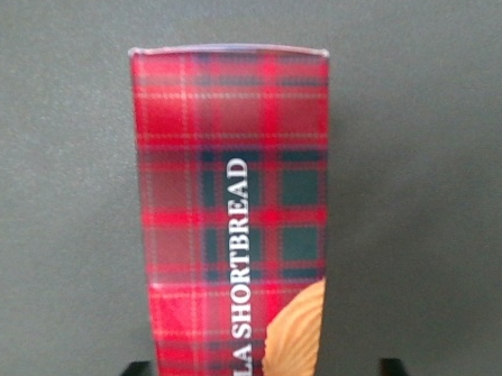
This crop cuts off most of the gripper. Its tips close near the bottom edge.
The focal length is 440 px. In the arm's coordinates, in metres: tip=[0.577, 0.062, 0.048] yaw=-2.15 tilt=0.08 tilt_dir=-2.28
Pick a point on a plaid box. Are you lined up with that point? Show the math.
Plaid box: at (230, 234)
Going straight down, the gripper lands at: (262, 366)
Offset right in the image: about -0.006 m
Offset up in the image: about 0.062 m
Image right, in the arm's axes = (cos(yaw), sin(yaw)) = (cos(-2.15), sin(-2.15)) = (-0.547, -0.837)
Image up, in the arm's axes = (-sin(yaw), cos(yaw)) = (0.837, -0.547)
Move = offset right * image right + offset up * image up = -0.006 * (-0.547, -0.837) + 0.062 * (0.837, -0.547) = (0.055, -0.029) m
Target = tip + move = (0.577, 0.062) + (0.055, -0.029) = (0.632, 0.033) m
Distance to move = sqrt(0.055^2 + (-0.029)^2) = 0.062 m
Lined up (within 0.02 m)? 0.062 >= 0.02, so no
